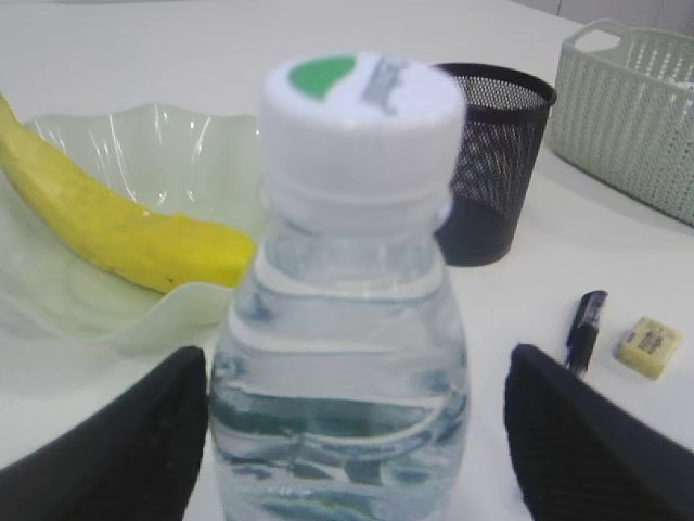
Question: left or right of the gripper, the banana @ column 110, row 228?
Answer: left

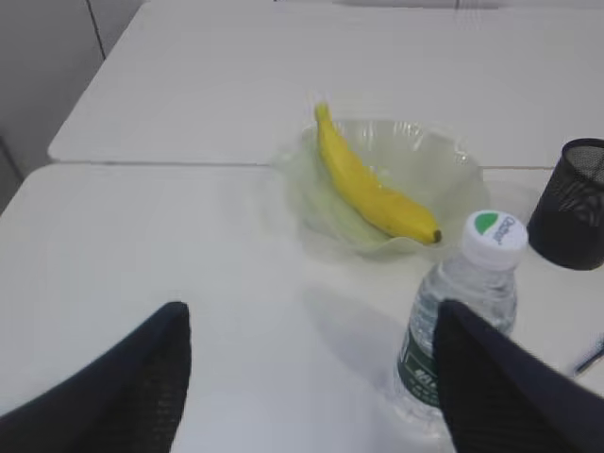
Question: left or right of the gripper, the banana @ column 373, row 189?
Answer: right

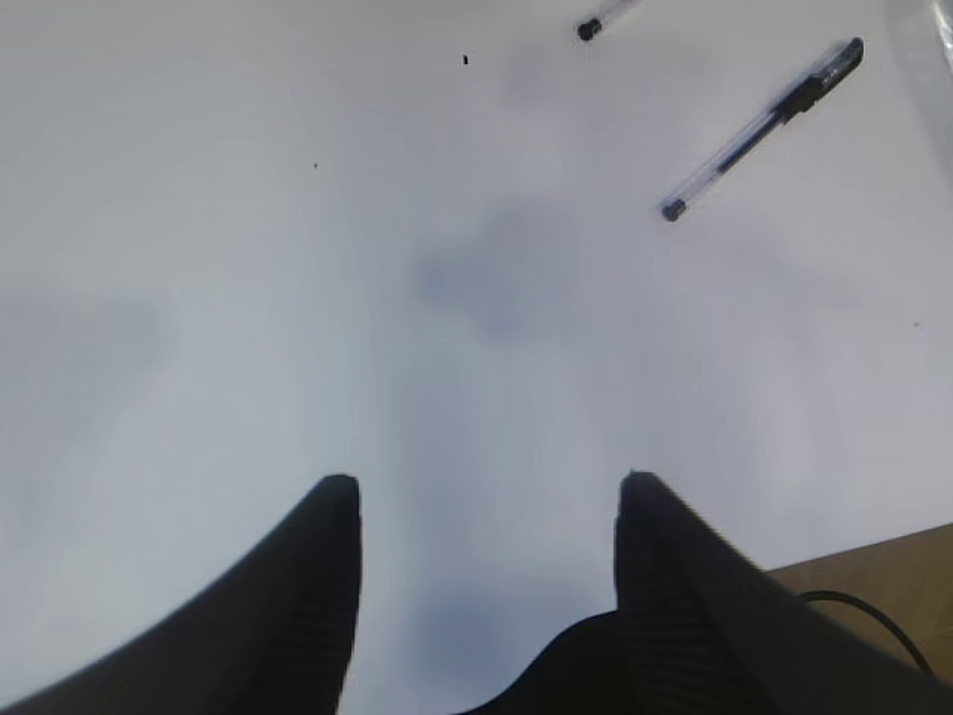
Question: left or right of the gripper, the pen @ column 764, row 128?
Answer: right

